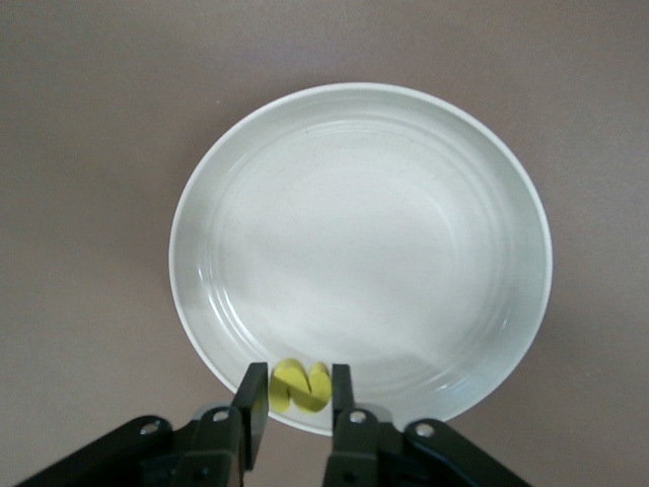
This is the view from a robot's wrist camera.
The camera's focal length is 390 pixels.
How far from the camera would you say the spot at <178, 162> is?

22.2 centimeters

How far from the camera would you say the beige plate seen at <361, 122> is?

19.6 centimeters

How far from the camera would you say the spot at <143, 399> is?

27.6 centimeters

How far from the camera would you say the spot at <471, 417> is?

25.3 centimeters

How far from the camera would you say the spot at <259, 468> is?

28.5 centimeters

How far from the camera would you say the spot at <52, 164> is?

22.9 centimeters

